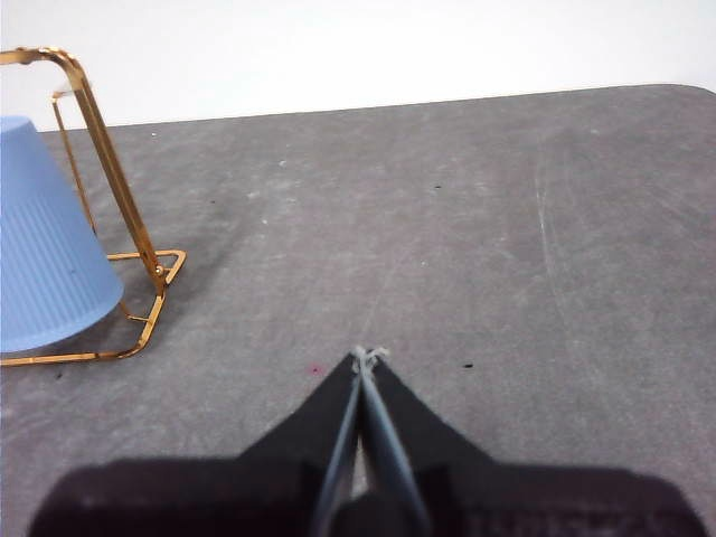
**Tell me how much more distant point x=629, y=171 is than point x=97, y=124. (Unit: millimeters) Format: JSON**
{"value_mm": 192}

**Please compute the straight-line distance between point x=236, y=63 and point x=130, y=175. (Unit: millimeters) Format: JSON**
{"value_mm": 231}

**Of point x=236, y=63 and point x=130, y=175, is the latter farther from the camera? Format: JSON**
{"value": false}

